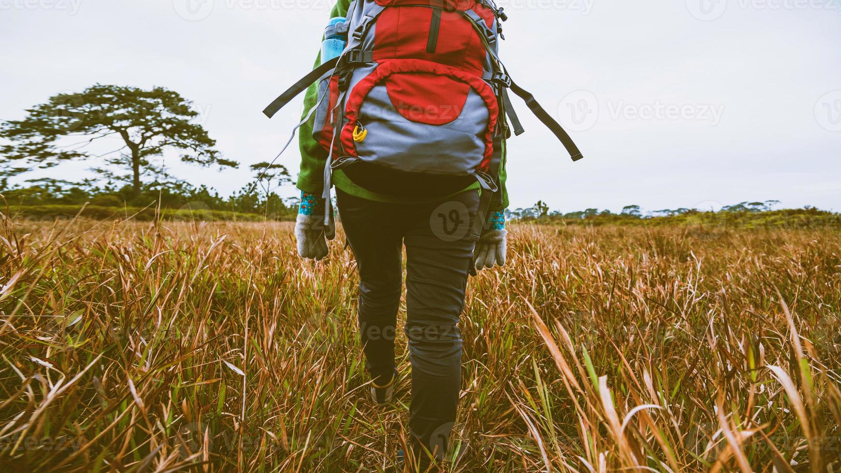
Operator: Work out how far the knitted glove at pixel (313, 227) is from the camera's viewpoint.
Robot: 1.289 m.
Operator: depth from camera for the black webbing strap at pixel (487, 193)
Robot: 1.125 m.
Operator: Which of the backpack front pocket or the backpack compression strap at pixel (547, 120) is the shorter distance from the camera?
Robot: The backpack front pocket.
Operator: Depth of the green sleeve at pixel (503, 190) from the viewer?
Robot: 1.271 m.
